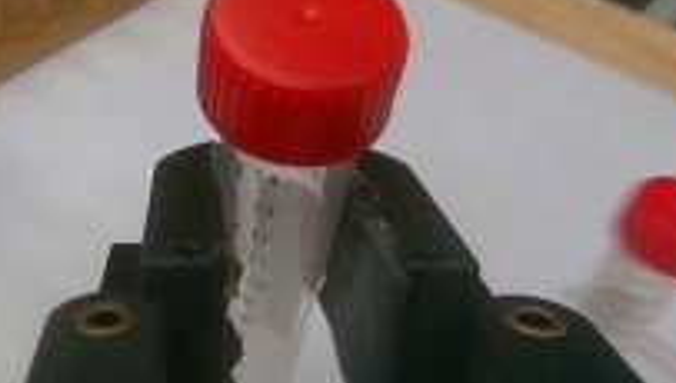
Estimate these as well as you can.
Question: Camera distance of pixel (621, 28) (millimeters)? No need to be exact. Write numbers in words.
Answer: Four hundred seventy-four millimetres

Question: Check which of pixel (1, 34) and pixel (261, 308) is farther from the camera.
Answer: Pixel (1, 34)

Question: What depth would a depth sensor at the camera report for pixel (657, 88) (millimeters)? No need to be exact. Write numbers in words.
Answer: Four hundred four millimetres

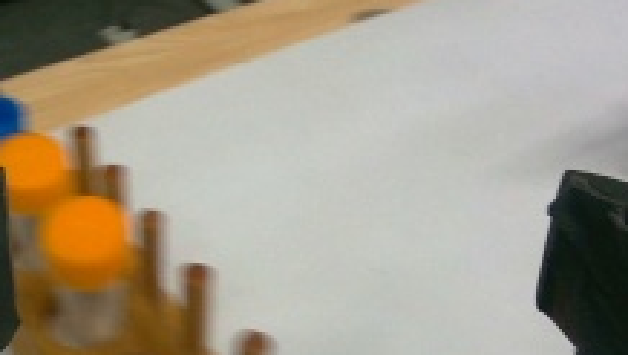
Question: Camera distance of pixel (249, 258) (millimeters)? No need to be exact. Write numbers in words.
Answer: Three hundred one millimetres

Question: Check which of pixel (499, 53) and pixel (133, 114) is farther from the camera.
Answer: Pixel (499, 53)

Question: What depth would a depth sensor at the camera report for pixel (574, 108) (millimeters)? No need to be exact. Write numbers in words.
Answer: Four hundred twenty-nine millimetres

